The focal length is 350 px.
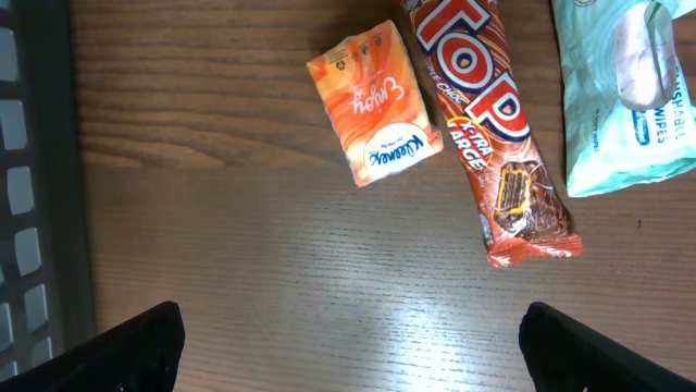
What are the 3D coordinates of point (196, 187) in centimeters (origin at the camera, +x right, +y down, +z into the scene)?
(-10.4, -0.6, 23.8)

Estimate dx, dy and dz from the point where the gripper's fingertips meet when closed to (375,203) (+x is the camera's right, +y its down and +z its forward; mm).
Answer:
(17, -30, 129)

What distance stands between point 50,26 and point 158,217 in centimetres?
13.1

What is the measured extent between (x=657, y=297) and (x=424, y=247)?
14.2 centimetres

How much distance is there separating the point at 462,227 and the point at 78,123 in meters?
0.267

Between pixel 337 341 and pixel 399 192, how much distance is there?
114 millimetres

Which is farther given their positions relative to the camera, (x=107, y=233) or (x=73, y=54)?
(x=107, y=233)

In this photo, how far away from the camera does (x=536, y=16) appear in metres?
0.192

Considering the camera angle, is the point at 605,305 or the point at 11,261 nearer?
the point at 11,261

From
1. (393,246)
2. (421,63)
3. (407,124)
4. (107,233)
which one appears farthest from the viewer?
(107,233)

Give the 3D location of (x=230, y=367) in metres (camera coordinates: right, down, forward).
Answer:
(-0.090, 0.128, 0.263)

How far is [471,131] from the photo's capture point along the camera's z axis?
7.66 inches

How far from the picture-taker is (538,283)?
0.220 m

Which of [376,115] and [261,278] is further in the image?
[261,278]

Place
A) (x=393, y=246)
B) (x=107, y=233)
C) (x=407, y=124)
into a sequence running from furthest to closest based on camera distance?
1. (x=107, y=233)
2. (x=393, y=246)
3. (x=407, y=124)

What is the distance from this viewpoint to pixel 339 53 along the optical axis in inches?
7.29

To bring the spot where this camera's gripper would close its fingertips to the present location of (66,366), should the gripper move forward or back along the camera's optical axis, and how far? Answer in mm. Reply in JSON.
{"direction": "back", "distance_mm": 34}

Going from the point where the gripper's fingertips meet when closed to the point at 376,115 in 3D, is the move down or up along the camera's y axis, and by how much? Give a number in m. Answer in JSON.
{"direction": "up", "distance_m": 0.076}

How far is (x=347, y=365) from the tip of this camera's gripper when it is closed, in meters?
0.176

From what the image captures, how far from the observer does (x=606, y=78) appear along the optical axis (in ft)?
0.536

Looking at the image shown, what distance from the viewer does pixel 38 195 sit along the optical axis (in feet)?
0.675

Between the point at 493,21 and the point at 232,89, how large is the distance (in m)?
0.155

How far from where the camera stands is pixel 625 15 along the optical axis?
0.154 meters

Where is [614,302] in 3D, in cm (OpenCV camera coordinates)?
(16.3, 6.5, 21.5)

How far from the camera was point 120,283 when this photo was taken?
0.262m

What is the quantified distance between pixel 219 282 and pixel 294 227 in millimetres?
71

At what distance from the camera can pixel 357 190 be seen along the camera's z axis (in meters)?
0.224
